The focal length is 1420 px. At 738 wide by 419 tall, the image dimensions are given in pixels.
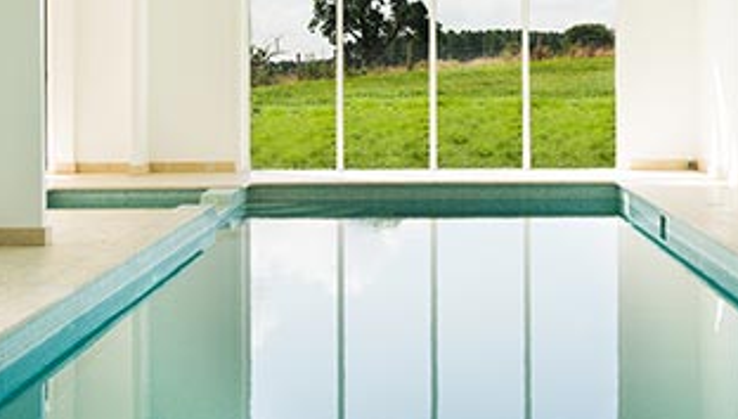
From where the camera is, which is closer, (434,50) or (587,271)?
(587,271)

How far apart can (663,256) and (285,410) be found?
202 inches

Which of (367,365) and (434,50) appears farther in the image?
(434,50)

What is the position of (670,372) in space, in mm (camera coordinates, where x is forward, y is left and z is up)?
(6236, -1330, -720)

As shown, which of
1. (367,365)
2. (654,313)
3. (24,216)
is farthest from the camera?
(24,216)

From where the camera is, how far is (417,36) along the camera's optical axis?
620 inches

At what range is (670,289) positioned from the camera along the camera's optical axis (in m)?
8.62

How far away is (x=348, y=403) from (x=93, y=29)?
954 centimetres

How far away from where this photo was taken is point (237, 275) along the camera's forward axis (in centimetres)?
927

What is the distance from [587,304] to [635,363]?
1694 mm

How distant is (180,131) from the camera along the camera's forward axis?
49.6ft

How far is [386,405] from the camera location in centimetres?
563

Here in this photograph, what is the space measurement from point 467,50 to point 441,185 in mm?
2783

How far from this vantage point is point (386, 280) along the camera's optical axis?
29.7ft

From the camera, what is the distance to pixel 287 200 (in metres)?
13.7

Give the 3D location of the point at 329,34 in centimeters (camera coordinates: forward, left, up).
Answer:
(1587, 43, 195)

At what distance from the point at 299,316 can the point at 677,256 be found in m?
3.44

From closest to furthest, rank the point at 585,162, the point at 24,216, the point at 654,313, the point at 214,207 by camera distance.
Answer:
the point at 654,313 < the point at 24,216 < the point at 214,207 < the point at 585,162

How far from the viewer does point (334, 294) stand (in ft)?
27.8

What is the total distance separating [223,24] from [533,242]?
526cm

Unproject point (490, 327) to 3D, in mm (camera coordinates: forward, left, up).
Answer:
(7420, -636, -618)

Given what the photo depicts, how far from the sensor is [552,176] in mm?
14482
